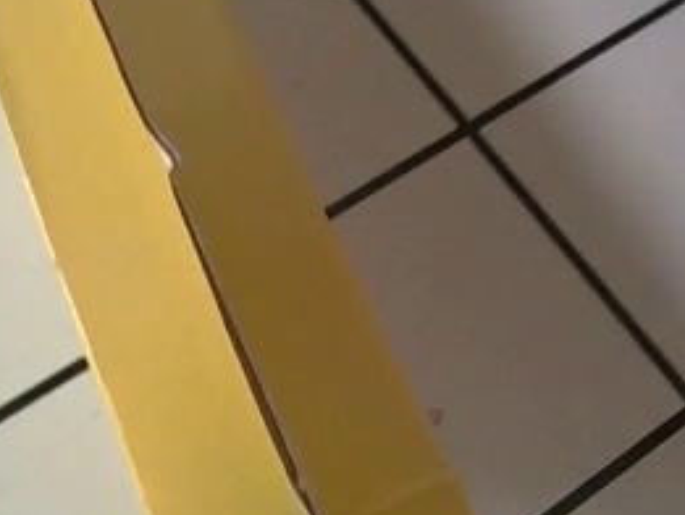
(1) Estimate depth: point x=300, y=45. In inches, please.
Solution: Around 12.2 in.
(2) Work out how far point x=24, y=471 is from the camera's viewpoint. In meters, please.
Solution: Roughly 0.255 m.
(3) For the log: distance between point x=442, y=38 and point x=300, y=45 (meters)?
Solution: Around 0.043 m.
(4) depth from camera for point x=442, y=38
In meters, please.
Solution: Estimated at 0.312 m.
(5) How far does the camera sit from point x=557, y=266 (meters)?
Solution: It's roughly 0.285 m from the lens.
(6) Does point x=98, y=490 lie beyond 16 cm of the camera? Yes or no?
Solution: yes
